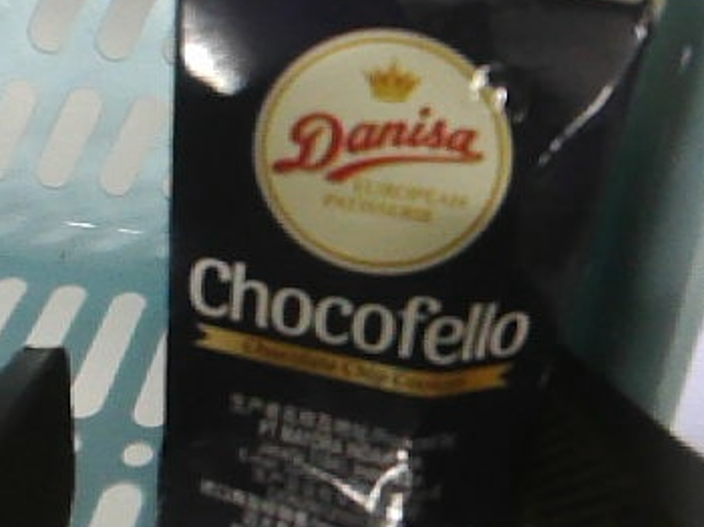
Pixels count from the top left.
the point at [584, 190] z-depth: 90 millimeters
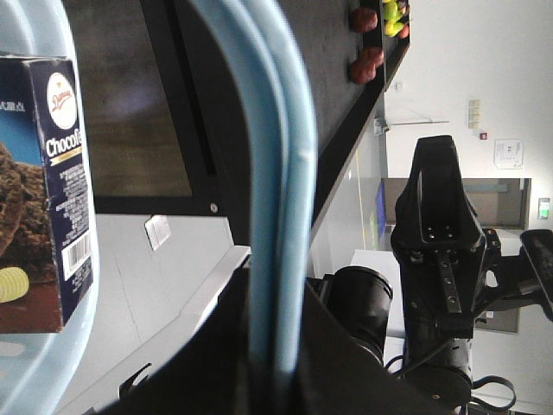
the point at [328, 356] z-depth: 77 millimeters
